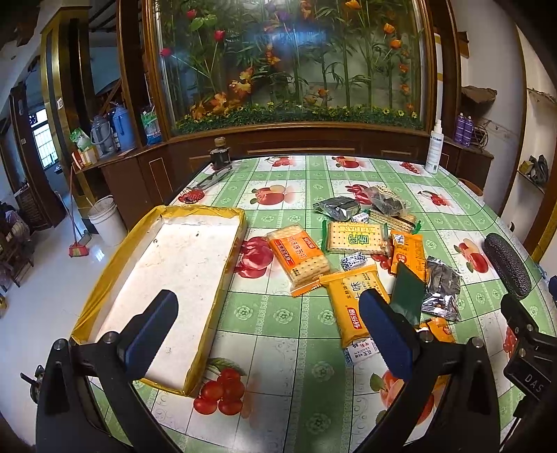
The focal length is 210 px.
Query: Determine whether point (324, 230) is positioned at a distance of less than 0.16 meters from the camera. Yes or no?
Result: No.
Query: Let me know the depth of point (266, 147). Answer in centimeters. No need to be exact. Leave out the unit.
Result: 126
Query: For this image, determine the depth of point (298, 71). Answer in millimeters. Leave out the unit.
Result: 1024
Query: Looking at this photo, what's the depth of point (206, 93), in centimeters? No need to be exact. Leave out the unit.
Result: 113
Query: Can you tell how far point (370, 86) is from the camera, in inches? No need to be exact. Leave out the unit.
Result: 40
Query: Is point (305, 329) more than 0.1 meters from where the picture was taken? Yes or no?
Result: Yes.
